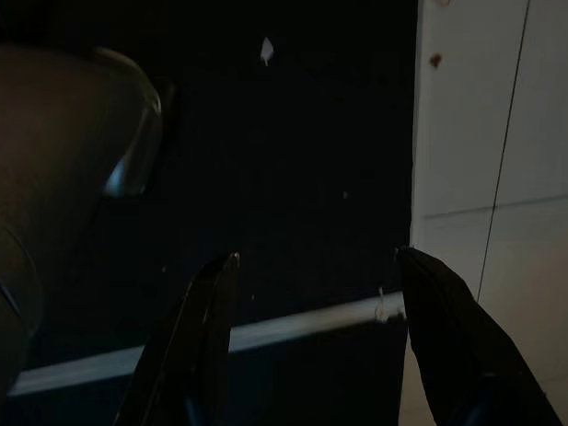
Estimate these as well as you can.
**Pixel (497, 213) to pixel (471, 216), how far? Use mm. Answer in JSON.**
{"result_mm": 68}

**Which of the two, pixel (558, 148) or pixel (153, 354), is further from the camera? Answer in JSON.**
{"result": "pixel (558, 148)"}

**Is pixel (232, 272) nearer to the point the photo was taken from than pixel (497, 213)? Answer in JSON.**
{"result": true}

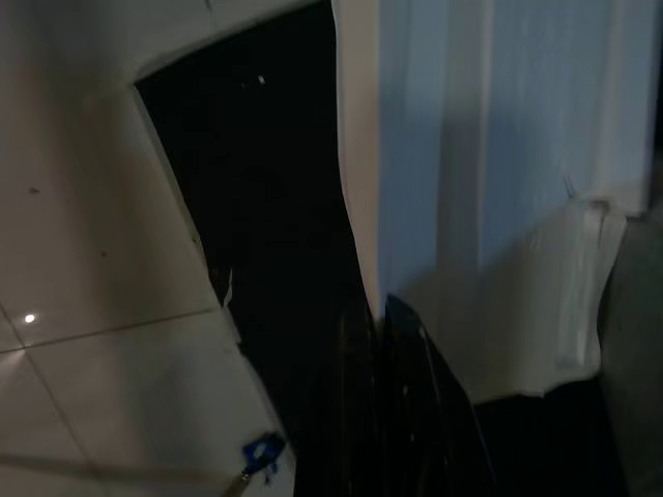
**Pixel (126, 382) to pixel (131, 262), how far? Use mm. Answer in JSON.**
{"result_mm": 257}

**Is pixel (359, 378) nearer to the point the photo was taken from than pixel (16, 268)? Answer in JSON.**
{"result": true}

